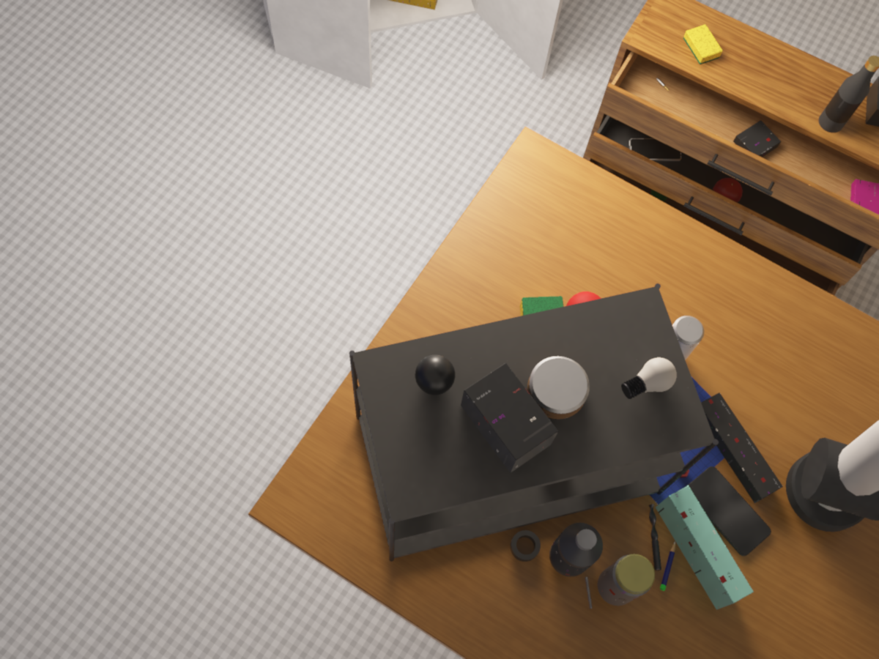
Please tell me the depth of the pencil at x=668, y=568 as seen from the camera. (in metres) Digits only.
1.62
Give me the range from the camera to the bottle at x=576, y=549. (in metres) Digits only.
1.51
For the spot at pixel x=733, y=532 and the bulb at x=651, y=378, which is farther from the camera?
spot at pixel x=733, y=532
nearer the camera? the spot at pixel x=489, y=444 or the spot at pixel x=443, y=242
spot at pixel x=489, y=444
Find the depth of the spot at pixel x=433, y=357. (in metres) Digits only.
1.36
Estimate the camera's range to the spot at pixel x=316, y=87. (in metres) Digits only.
3.06
